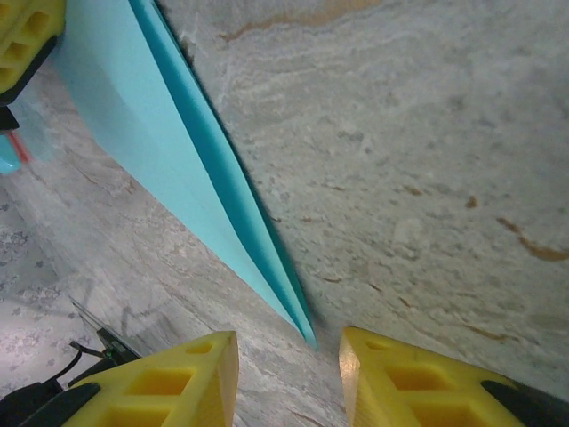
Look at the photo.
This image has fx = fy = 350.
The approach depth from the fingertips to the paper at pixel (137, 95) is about 4.4 centimetres.
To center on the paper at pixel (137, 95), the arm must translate left.
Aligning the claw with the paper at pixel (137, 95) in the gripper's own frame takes 4.7 centimetres left and 5.9 centimetres up.
